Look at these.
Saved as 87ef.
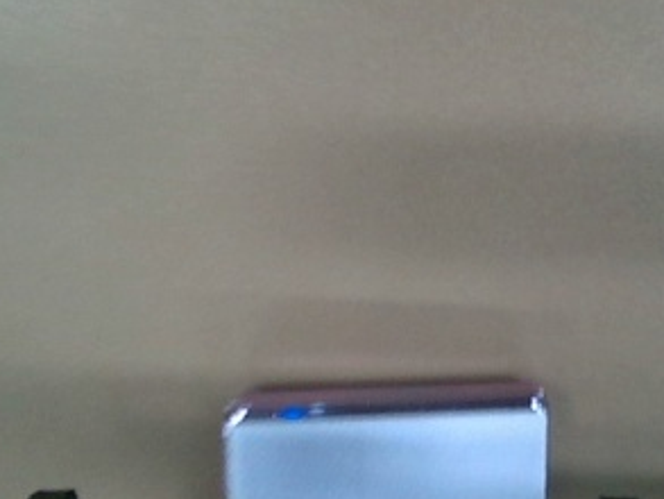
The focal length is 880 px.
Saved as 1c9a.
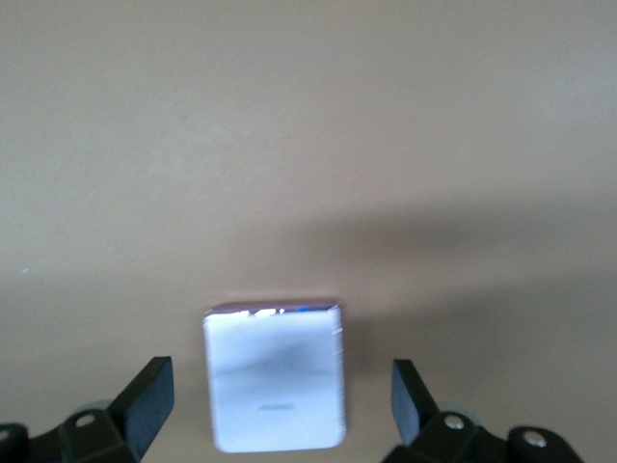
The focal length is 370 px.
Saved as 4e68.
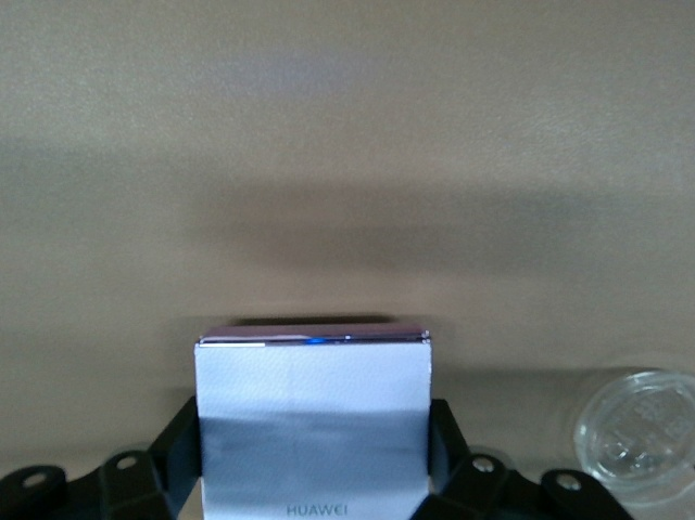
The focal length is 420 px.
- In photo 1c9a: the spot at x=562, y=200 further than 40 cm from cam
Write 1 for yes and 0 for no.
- 0
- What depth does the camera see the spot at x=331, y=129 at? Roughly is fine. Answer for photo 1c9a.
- 21 cm.
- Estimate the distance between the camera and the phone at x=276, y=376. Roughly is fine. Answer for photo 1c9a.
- Close to 21 cm.
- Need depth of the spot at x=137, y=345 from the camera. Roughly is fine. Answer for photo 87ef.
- Approximately 22 cm.
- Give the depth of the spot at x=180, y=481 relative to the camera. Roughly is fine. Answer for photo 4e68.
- About 12 cm from the camera.
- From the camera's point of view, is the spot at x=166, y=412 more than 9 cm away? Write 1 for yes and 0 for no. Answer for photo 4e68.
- 1
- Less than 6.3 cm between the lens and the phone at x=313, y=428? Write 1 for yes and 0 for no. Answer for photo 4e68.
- 0
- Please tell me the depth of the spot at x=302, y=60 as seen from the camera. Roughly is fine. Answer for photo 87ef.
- Approximately 21 cm.
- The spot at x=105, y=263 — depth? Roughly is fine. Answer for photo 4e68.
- Roughly 15 cm.
